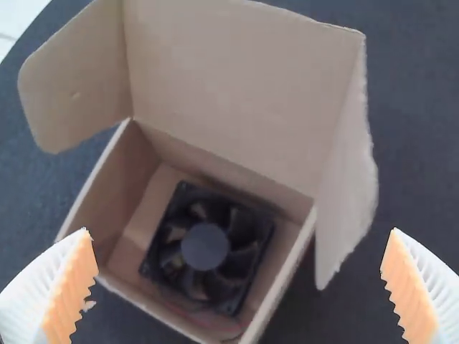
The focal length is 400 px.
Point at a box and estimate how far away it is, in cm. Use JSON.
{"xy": [115, 183], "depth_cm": 33.5}
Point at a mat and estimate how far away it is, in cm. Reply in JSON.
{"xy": [420, 107], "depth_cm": 38.5}
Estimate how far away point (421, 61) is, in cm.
40.6
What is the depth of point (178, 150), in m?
0.339
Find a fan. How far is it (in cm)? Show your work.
Pixel: (207, 248)
Edge pixels: (186, 296), (229, 199)
Apparent size = sqrt((229 - 186)^2 + (296 - 199)^2) = 106 px
True size ≈ 9.4 cm
Distance = focal length * true size / apparent size = 400 * 9.4 / 106 = 35.5 cm
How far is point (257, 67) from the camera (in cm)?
22.9
